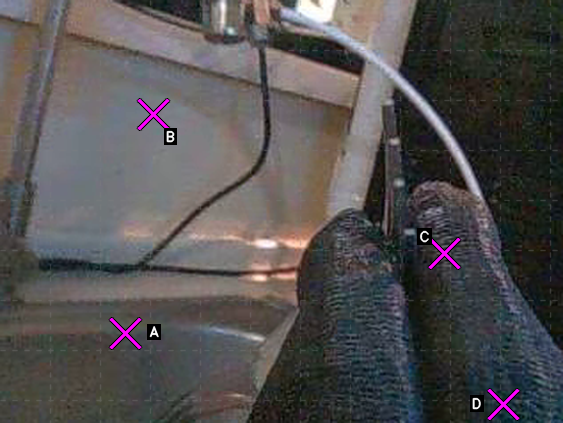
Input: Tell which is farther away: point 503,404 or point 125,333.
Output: Point 125,333
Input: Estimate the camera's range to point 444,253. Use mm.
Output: Around 82 mm
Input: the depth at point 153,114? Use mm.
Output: Around 641 mm
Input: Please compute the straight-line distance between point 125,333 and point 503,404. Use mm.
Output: Around 533 mm
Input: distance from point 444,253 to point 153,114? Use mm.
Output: Around 581 mm
